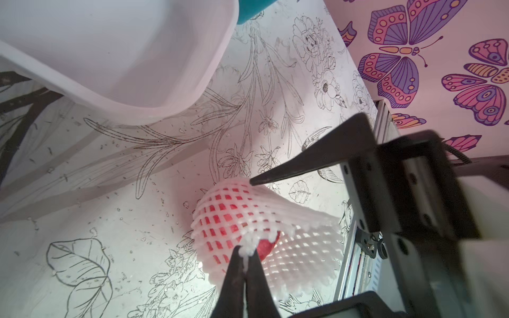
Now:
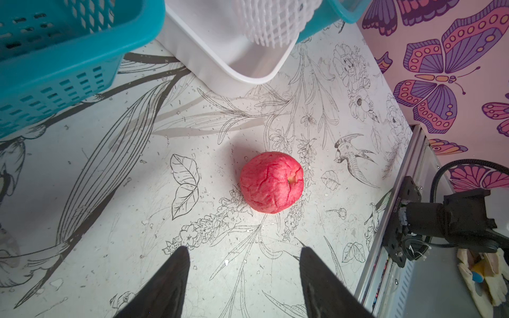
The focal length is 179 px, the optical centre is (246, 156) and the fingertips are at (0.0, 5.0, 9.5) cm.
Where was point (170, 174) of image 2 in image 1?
[51, 278]
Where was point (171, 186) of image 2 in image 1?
[56, 295]
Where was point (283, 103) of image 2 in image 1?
[233, 111]
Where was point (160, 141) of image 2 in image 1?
[18, 230]
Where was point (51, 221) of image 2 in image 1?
out of view
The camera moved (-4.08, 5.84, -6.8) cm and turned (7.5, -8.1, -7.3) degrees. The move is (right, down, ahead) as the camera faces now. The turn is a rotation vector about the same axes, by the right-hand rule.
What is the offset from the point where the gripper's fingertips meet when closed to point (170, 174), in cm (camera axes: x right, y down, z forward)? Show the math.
Match in image 1: (51, 278)
Lens distortion: small
Corrected for the turn = (51, 278) rotated by (-7.5, 8.1, 7.3) degrees = (72, 271)
Shift in x = 72 - 170 = -98 px
Pixels from centre = 72 - 246 = -174 px
Depth = (focal length * move right - pixels from centre * move ahead) / shift = (179 * (-4.08) - (-174) * (-6.8)) / (-98) = (-730.32 - 1183.2) / (-98) = -1913.52 / (-98) = 19.5 cm
Right of the camera = (x - centre x) * depth / focal length = (170 - 246) * 19.5 / 179 = -8.3 cm
Down from the camera = (y - centre y) * depth / focal length = (174 - 156) * 19.5 / 179 = 2.0 cm
Offset = (right, down, depth) - fingertips = (-8.3, 2.0, 19.5) - (0.0, 5.0, 9.5) = (-8.3, -3.0, 10.0) cm
Between the fingers? no
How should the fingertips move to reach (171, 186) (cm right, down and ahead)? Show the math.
Match in image 1: (56, 295)
Lens distortion: small
Corrected for the turn = (56, 295) rotated by (-7.5, 8.1, 7.3) degrees = (72, 289)
Shift in y = 289 - 186 = 103 px
Pixels from centre = 289 - 156 = 133 px
Depth = (focal length * move down - pixels from centre * move ahead) / shift = (179 * 5.84 - 133 * (-6.8)) / 103 = (1045.36 - (-904.4)) / 103 = 1949.76 / 103 = 18.9 cm
Right of the camera ≈ -7.9 cm
Down from the camera ≈ 3.0 cm
Offset = (right, down, depth) - fingertips = (-7.9, 3.0, 18.9) - (0.0, 5.0, 9.5) = (-7.9, -2.0, 9.4) cm
Between the fingers? no
